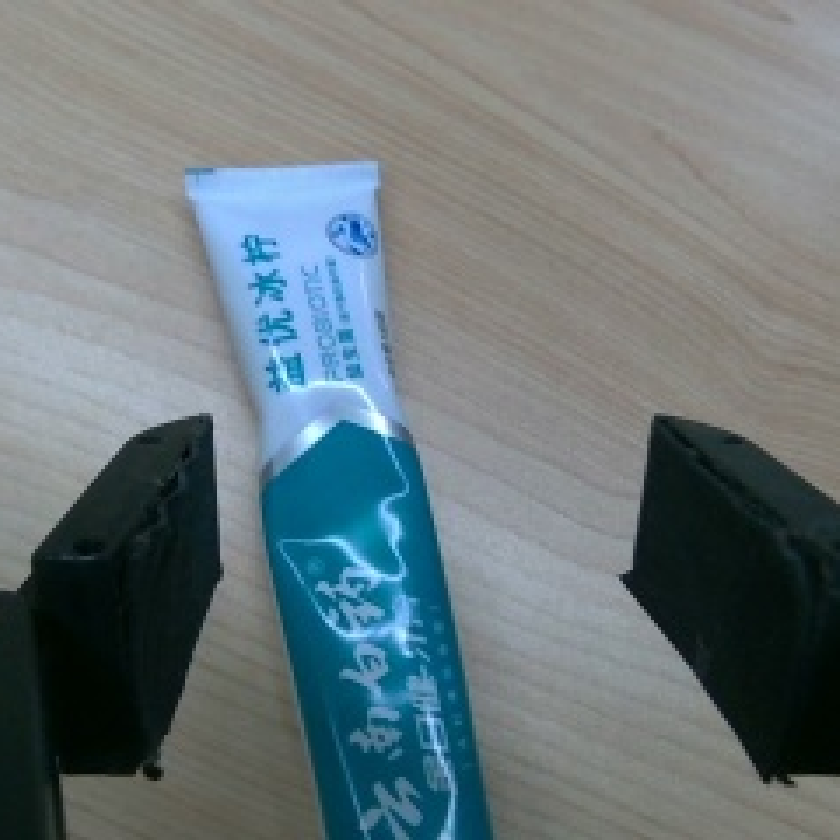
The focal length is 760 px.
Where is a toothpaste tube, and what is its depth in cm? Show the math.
Position in the image: (288, 218)
Edges: (263, 517), (425, 488)
Size in the image = √((425 − 263)² + (517 − 488)²) = 165 px
True size ≈ 3.4 cm
Distance = focal length × true size / size in the image = 760 × 3.4 / 165 = 15.7 cm
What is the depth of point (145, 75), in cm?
19.2
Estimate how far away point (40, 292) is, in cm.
17.7
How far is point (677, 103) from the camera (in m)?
0.21
